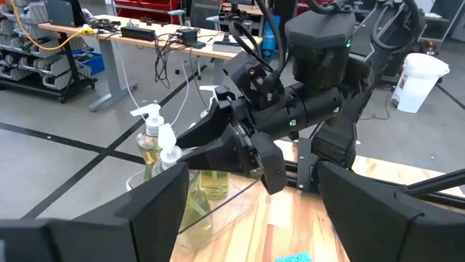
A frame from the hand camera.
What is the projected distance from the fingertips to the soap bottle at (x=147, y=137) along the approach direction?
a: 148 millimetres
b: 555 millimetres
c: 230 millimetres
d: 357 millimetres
c: 230 millimetres
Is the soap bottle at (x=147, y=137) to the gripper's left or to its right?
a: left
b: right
a: left
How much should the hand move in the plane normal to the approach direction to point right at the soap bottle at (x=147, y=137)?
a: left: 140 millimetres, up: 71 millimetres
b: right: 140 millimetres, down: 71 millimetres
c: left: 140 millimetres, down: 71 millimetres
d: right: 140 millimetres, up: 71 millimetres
c: left: 140 millimetres, down: 71 millimetres
